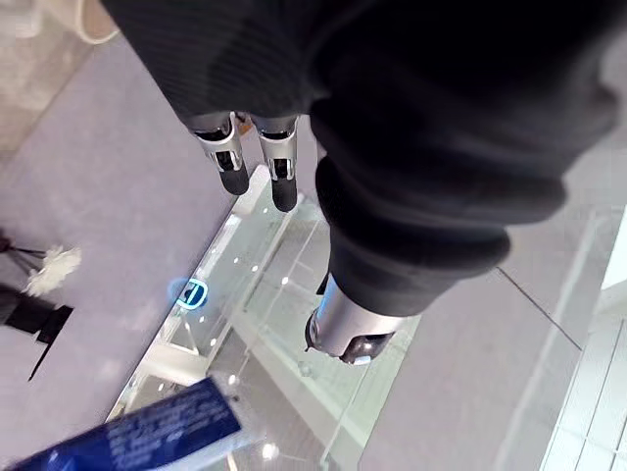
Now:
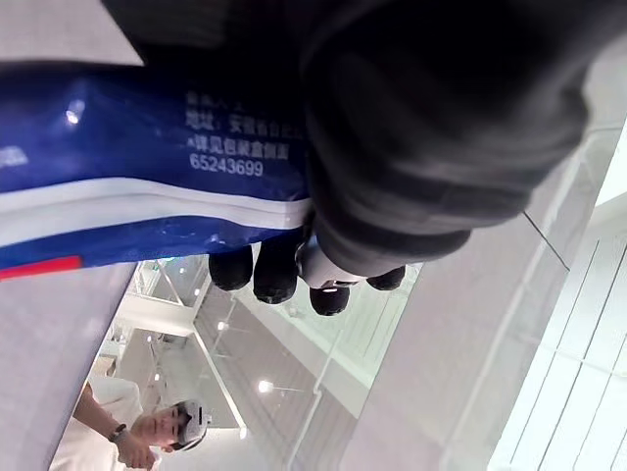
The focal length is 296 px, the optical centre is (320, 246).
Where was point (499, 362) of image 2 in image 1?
[513, 447]
